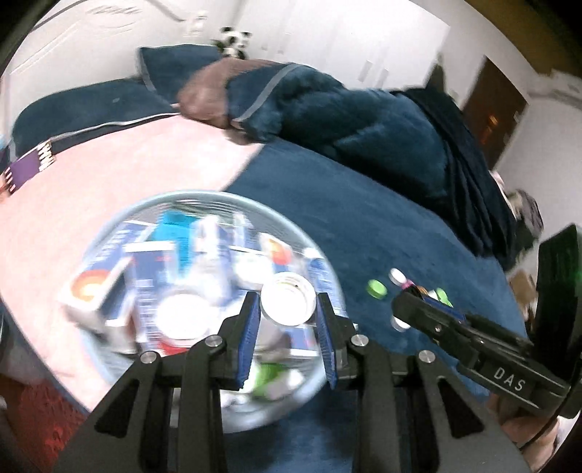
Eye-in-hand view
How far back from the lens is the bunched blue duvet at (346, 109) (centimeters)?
The depth is 64.7 cm.

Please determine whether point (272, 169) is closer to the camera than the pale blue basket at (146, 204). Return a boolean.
False

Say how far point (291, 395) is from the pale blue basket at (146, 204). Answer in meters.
It's about 0.241 m.

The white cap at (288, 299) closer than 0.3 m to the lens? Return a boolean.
True

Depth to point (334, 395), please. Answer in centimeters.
That's 20.1 cm.

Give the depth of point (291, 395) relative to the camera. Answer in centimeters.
Point (291, 395) sits about 13.7 cm away.

